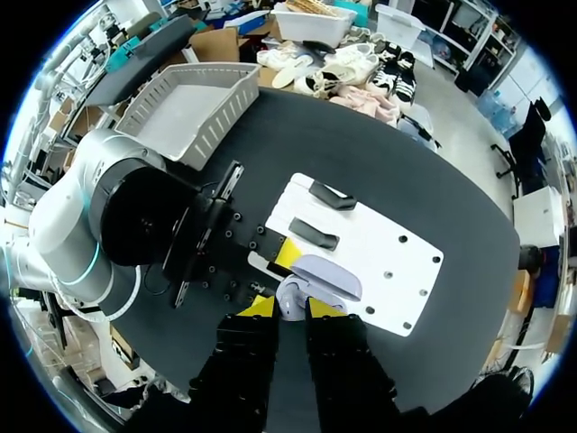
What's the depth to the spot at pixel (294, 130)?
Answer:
319 millimeters.
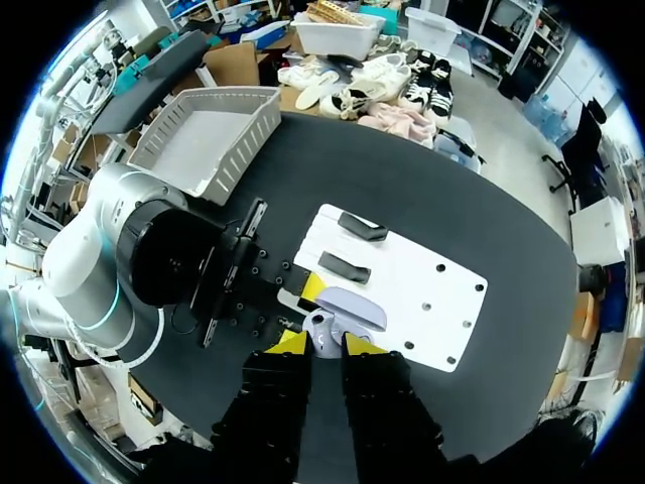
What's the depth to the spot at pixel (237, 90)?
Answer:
316 millimeters.
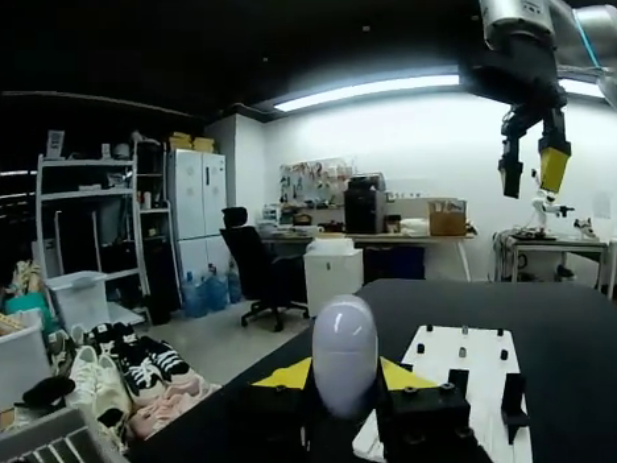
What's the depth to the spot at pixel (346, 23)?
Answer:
2564 millimeters.
